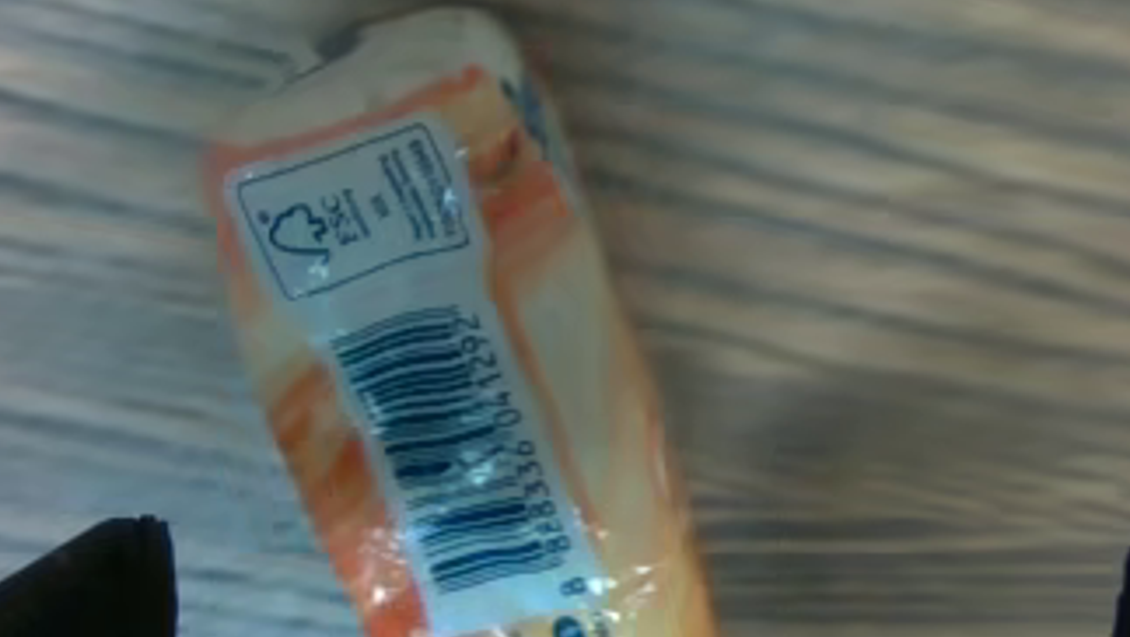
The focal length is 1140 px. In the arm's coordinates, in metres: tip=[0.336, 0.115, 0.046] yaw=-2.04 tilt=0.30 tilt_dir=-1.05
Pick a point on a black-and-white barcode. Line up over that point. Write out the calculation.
Black-and-white barcode: pixel (491, 530)
Where the gripper would land: (629, 512)
Offset right in the image: about -0.013 m
Offset up in the image: about 0.000 m
Image right, in the arm's axes = (cos(yaw), sin(yaw)) = (cos(-2.04), sin(-2.04)) = (-0.452, -0.892)
Image up, in the arm's axes = (-sin(yaw), cos(yaw)) = (0.892, -0.452)
Move = offset right * image right + offset up * image up = -0.013 * (-0.452, -0.892) + 0.000 * (0.892, -0.452) = (0.006, 0.012) m
New position = tip + move = (0.336, 0.115) + (0.006, 0.012) = (0.342, 0.127) m
Length of the move = sqrt(0.006^2 + 0.012^2) = 0.013 m
Lined up before moving (within 0.02 m)? 0.013 < 0.02, so yes
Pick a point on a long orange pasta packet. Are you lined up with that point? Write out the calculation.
Long orange pasta packet: pixel (435, 334)
Where the gripper would land: (629, 512)
Offset right in the image: about -0.017 m
Offset up in the image: about 0.018 m
Image right, in the arm's axes = (cos(yaw), sin(yaw)) = (cos(-2.04), sin(-2.04)) = (-0.452, -0.892)
Image up, in the arm's axes = (-sin(yaw), cos(yaw)) = (0.892, -0.452)
Move = offset right * image right + offset up * image up = -0.017 * (-0.452, -0.892) + 0.018 * (0.892, -0.452) = (0.024, 0.007) m
New position = tip + move = (0.336, 0.115) + (0.024, 0.007) = (0.360, 0.122) m
Length of the move = sqrt(0.024^2 + 0.007^2) = 0.025 m
Lined up (within 0.02 m)? 0.025 >= 0.02, so no
